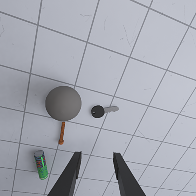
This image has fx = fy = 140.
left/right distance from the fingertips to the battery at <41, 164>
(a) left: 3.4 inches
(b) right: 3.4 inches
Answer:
a
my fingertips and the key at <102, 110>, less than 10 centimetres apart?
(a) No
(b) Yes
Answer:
b
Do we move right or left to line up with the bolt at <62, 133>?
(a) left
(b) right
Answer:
a
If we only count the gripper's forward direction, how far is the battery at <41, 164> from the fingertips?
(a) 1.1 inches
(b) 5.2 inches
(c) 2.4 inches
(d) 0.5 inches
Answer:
c
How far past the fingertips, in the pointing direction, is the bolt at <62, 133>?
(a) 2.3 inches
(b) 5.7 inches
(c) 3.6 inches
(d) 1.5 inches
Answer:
a
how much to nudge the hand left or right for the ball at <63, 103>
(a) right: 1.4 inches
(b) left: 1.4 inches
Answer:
b
